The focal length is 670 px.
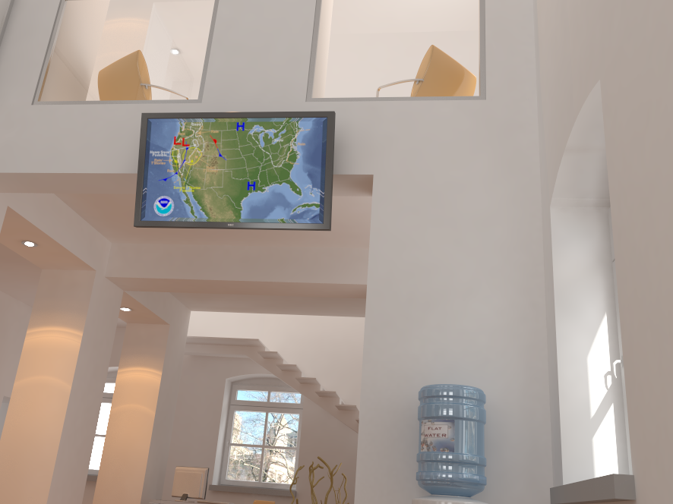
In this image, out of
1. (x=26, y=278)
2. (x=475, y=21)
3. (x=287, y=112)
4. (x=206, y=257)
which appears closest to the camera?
(x=287, y=112)

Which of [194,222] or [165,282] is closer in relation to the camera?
[194,222]

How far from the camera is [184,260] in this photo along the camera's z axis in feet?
24.1

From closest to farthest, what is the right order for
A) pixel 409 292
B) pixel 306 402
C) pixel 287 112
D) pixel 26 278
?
pixel 409 292 → pixel 287 112 → pixel 26 278 → pixel 306 402

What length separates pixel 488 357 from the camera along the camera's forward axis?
4.12m

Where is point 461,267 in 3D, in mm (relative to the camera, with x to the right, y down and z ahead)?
(807, 101, 4355)

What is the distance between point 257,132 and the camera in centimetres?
465

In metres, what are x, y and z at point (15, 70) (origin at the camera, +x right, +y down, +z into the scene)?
(-2.60, -1.47, 5.43)

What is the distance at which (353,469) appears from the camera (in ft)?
33.2

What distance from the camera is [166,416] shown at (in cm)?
924

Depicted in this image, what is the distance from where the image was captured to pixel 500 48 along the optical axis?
492 centimetres

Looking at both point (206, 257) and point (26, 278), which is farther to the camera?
point (26, 278)

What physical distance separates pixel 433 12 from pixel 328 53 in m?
0.86

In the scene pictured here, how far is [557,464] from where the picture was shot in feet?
12.1

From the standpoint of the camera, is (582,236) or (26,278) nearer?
(582,236)

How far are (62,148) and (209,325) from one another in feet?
21.2

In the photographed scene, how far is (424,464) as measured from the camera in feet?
11.8

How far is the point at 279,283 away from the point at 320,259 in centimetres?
50

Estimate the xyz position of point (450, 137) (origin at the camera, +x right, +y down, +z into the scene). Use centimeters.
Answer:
(79, -80, 471)

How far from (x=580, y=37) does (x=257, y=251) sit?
15.1ft

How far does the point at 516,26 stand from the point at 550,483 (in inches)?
126

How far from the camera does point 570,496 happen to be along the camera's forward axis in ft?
9.96

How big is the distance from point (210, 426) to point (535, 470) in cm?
760
